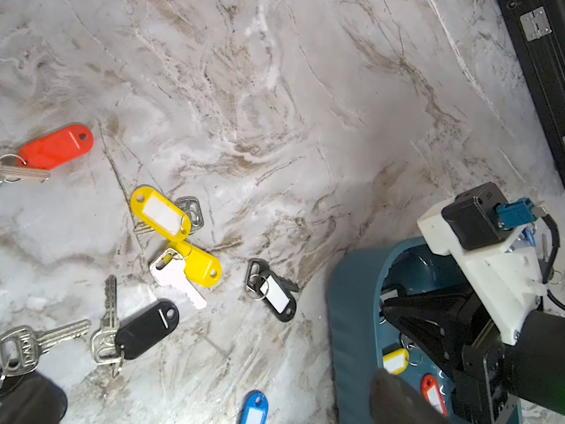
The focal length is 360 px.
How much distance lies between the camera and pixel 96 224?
22.7 centimetres

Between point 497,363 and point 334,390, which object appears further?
point 334,390

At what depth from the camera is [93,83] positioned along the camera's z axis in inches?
8.99

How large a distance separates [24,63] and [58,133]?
1.90 inches

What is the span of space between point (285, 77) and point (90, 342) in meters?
0.252

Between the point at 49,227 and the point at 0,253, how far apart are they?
31mm

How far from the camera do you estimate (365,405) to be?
0.300m

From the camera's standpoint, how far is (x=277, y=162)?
0.314m

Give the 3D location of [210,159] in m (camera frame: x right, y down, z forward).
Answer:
(-0.059, -0.038, 0.277)

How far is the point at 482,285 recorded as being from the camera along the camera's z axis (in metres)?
0.272

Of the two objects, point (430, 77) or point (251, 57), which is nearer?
point (251, 57)

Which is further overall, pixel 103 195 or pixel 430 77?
pixel 430 77

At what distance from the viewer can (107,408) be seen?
0.752 ft

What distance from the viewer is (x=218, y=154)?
0.282 meters

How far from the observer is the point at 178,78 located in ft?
0.869

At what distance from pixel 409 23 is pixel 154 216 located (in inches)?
13.63

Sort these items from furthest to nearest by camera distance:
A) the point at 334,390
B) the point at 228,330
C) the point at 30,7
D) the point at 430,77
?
the point at 430,77
the point at 334,390
the point at 228,330
the point at 30,7

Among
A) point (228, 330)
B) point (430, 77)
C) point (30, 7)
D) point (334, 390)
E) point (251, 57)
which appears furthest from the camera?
point (430, 77)

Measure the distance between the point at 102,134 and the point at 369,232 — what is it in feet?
0.847

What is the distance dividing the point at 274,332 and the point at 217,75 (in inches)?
7.95

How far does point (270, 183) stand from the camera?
0.309m

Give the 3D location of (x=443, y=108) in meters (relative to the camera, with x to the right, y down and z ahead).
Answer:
(0.176, -0.110, 0.444)

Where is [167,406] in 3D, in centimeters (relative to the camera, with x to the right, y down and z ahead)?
(-8.3, 12.9, 25.3)
